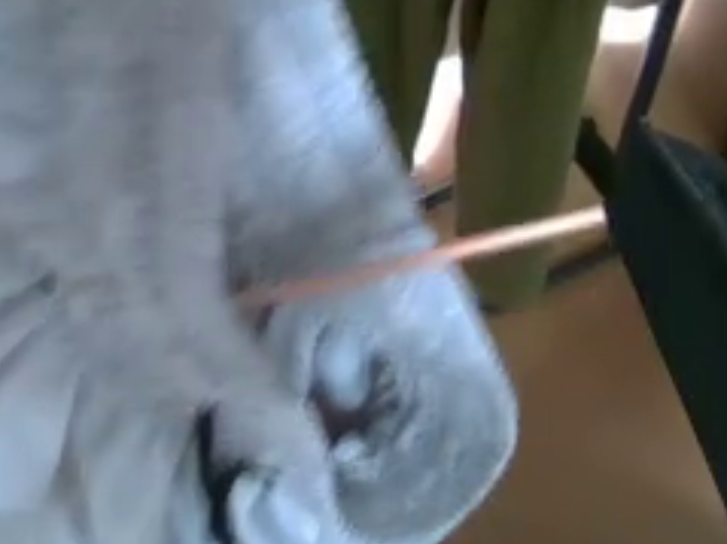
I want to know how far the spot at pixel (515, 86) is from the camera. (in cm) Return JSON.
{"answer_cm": 63.9}
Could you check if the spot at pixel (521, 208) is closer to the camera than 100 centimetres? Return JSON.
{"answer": true}
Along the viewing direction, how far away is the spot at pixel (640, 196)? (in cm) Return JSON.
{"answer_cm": 14.6}
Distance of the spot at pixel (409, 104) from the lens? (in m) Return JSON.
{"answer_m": 0.729}
